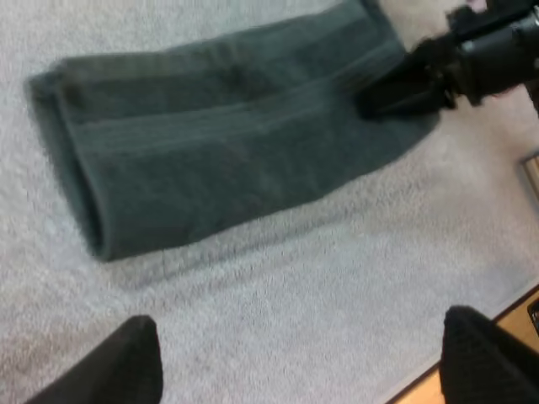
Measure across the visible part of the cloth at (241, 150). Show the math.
True size ≈ 15.0 cm
Endpoints: (218, 39), (256, 217)
Apparent size = sqrt((256 - 218)^2 + (217 - 39)^2) = 182 px
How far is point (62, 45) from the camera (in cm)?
35.6
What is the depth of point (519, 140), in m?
0.595
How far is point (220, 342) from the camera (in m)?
0.354
